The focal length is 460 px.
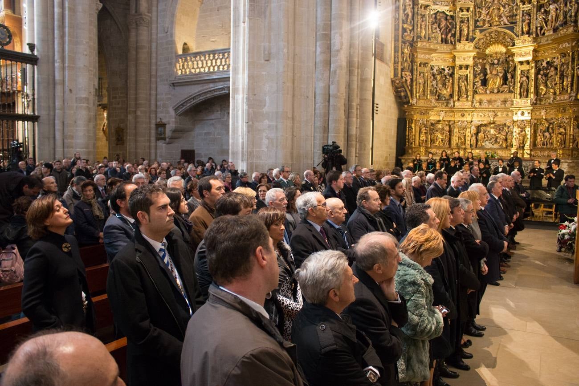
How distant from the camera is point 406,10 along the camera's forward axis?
1938 cm

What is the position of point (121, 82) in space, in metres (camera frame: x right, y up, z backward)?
(-7.66, 5.07, -20.86)

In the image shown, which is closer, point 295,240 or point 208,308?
point 208,308

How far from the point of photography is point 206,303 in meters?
1.78

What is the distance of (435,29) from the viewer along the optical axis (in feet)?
66.5

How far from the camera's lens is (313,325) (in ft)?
7.57

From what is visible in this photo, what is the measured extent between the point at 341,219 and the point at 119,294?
9.20 feet

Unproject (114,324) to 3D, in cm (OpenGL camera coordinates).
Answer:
(-139, -104, -361)

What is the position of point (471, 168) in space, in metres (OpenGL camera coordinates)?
(5.43, 0.74, -13.58)

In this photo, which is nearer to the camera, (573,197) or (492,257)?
(492,257)

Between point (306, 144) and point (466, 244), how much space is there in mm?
6965

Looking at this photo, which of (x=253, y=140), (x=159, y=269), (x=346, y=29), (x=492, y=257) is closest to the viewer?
(x=159, y=269)

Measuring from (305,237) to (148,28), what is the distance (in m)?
18.9

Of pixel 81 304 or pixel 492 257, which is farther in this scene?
pixel 492 257

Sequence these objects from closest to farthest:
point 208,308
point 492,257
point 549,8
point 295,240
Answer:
point 208,308, point 295,240, point 492,257, point 549,8

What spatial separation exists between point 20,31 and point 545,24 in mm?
24842

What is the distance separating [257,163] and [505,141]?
13435 mm

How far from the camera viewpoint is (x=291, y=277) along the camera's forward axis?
321cm

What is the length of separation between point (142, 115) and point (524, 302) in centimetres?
1765

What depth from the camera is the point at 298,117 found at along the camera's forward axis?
11.1m

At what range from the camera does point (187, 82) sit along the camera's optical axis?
19.6 m

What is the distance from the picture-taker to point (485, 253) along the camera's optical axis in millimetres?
4992

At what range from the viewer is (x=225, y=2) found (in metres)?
20.8
